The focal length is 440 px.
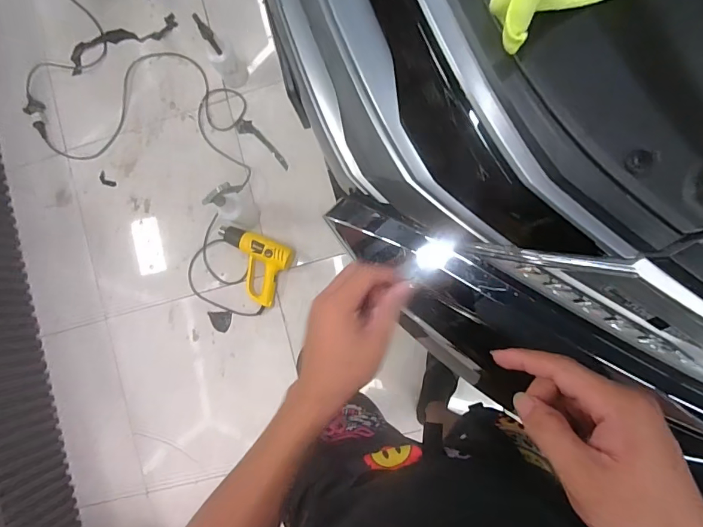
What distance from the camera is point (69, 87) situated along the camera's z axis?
1.508m

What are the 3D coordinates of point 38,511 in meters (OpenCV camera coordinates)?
(-0.968, 0.768, 1.277)

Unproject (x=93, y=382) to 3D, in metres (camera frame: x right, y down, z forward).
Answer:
(-0.899, 0.415, 1.465)

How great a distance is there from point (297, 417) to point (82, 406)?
144.7 centimetres

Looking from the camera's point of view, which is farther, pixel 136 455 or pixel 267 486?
pixel 136 455

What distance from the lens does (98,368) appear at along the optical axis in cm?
146.7

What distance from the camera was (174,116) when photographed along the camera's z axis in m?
1.464

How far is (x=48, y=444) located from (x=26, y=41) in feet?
4.456

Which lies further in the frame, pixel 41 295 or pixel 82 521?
pixel 41 295

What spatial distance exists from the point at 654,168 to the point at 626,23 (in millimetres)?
122

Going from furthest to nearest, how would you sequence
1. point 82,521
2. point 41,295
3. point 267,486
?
1. point 41,295
2. point 82,521
3. point 267,486

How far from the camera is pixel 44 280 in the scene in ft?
5.033

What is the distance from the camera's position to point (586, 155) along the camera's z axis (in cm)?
34.3

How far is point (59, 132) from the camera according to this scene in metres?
1.502

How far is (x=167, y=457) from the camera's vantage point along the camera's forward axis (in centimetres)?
142.7

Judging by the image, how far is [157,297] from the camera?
1.476 metres

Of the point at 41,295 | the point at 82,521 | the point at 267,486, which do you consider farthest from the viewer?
the point at 41,295

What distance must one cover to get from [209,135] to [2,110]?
747 mm

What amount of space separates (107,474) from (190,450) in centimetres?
29.2

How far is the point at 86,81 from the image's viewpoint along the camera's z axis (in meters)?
1.490

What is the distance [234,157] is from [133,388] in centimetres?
85.9

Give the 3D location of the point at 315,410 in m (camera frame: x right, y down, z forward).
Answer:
(-0.032, 0.129, 0.374)
